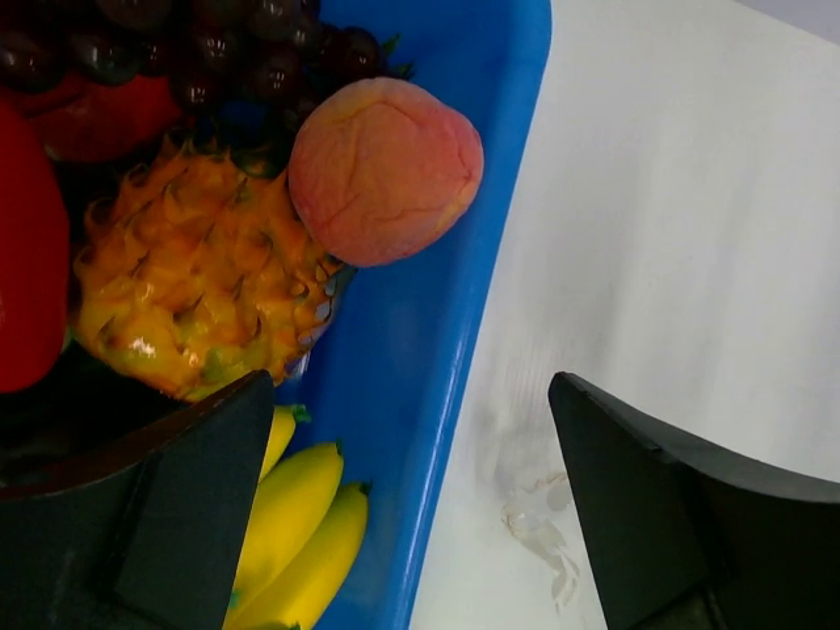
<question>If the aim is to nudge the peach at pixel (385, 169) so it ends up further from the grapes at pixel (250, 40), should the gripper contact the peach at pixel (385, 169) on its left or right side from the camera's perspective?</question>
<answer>Left.</answer>
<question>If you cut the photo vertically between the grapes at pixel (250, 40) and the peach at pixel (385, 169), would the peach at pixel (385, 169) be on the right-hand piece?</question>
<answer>Yes.</answer>
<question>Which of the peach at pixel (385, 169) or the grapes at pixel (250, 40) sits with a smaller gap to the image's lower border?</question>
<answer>The peach.</answer>
